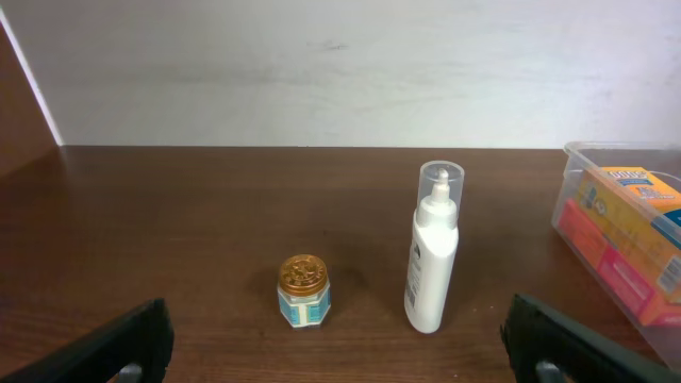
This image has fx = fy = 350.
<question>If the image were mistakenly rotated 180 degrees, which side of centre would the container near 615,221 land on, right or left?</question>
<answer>Left.</answer>
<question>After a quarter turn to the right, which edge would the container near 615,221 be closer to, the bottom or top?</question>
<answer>Bottom.</answer>
